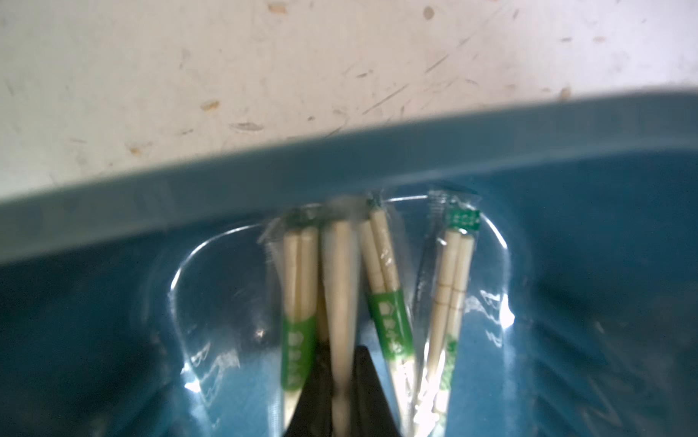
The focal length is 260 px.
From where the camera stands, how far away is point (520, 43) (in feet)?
0.275

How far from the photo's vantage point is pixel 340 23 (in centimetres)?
7.9

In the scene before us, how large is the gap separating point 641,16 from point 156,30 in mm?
154

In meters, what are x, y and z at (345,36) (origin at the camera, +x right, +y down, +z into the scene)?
(-0.001, -0.054, 0.080)

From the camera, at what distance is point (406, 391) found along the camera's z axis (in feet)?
0.322

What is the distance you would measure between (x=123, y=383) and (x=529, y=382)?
146 millimetres

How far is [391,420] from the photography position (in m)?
0.063

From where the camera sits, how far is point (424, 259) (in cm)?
9.3

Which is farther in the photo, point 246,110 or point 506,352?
point 506,352

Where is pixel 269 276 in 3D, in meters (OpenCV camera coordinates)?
(-0.029, 0.020, 0.092)

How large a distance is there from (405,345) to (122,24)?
0.439 feet

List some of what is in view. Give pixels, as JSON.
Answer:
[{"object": "teal storage box", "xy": [334, 157]}]

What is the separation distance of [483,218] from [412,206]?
0.026 meters

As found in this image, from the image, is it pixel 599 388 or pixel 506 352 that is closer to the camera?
pixel 599 388

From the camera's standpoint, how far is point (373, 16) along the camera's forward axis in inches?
3.11

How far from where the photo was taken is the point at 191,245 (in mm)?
87

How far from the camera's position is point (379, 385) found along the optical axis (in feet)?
0.245

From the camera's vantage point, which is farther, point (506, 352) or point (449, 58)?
point (506, 352)
